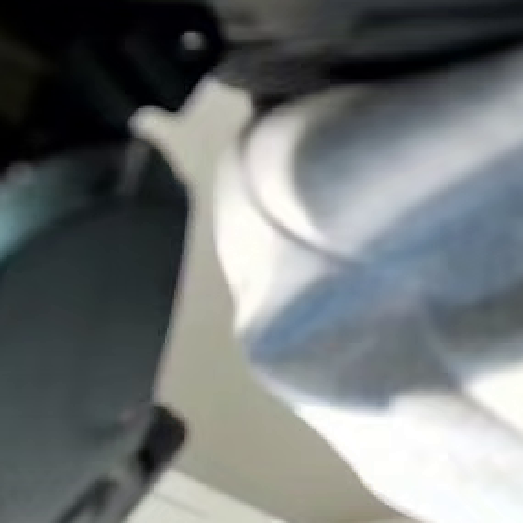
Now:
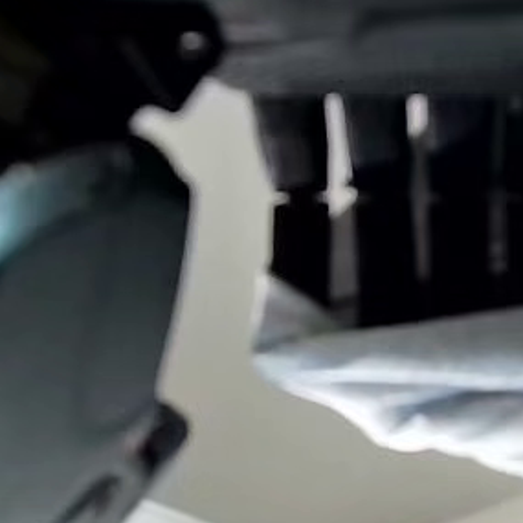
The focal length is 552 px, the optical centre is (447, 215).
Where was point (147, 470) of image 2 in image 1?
on the gripper
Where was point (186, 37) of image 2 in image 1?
on the gripper
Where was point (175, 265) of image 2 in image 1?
on the gripper
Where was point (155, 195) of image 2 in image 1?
on the gripper
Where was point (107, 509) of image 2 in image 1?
on the gripper
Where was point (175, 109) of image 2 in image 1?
on the gripper
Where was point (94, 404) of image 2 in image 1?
on the gripper
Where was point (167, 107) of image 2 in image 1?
on the gripper
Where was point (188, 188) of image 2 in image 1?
on the gripper
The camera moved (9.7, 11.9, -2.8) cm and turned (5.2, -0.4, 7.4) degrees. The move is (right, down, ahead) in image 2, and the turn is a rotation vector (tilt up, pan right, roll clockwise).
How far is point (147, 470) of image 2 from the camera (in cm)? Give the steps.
Match in image 1: it moves with the camera, so can't triangulate
Estimated depth ≈ 8.9 cm
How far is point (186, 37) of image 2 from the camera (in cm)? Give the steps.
Match in image 1: it moves with the camera, so can't triangulate
Estimated depth ≈ 6.0 cm
